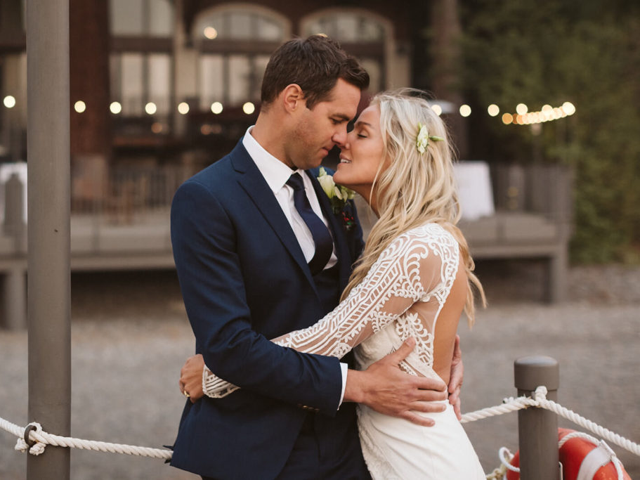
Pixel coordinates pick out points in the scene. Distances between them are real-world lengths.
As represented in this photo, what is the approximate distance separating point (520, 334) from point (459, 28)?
9246 millimetres

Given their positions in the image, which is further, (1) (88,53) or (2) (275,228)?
(1) (88,53)

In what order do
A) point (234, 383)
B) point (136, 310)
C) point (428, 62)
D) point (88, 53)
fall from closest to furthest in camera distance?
1. point (234, 383)
2. point (136, 310)
3. point (88, 53)
4. point (428, 62)

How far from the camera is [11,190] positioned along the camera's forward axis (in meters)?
10.2

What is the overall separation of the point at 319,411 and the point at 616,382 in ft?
21.4

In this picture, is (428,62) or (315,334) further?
(428,62)

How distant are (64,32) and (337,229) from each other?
1.10 metres

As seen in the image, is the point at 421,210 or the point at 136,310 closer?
the point at 421,210

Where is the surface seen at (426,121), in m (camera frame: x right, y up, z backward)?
(0.36, 0.40, -2.68)

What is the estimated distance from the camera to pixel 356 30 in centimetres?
2323

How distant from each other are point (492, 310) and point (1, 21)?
14.8 m

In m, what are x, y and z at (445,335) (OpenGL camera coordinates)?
(0.40, -0.31, -2.54)

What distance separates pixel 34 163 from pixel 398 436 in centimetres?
141

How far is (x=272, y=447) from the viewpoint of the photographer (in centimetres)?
238

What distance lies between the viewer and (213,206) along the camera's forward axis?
231 cm

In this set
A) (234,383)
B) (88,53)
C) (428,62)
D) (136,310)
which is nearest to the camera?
(234,383)

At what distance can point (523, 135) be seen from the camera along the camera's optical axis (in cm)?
1551

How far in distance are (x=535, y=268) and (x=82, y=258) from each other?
28.8ft

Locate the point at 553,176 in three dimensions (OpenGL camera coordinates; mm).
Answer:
(3690, 997, -12505)

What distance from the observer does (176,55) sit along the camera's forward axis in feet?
74.4

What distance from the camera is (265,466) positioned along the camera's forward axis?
7.72 feet

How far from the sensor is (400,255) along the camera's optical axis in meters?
2.41

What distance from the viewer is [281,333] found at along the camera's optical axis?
2425 millimetres
